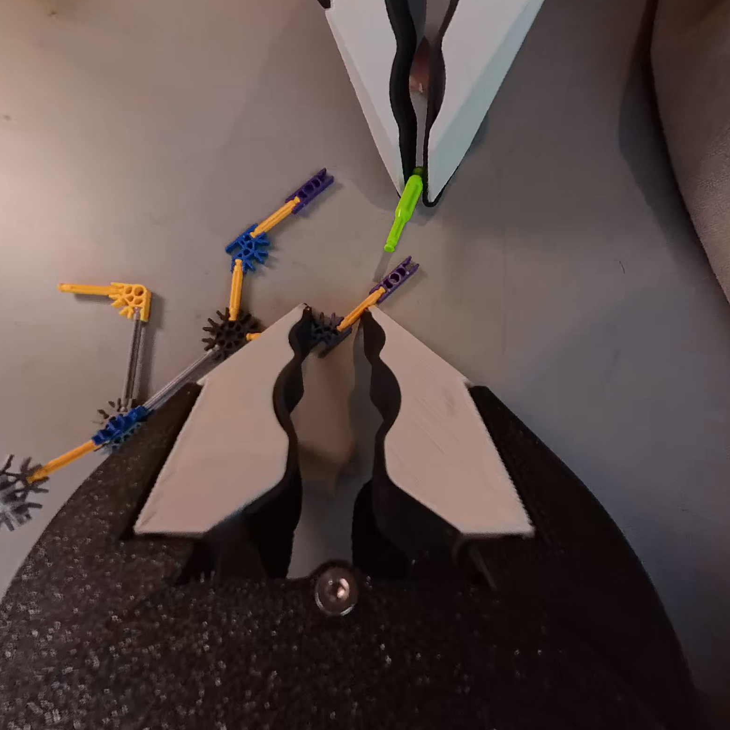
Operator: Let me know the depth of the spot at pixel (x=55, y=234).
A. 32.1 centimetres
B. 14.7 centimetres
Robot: B.
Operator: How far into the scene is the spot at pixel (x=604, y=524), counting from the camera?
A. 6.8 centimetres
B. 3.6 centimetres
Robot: A.
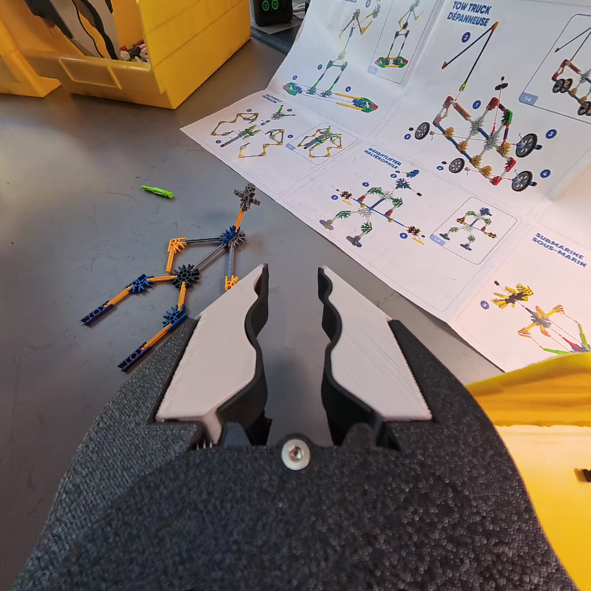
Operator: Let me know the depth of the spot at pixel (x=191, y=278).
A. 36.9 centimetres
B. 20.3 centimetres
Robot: B.
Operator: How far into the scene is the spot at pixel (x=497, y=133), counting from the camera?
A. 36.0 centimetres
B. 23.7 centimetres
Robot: B.
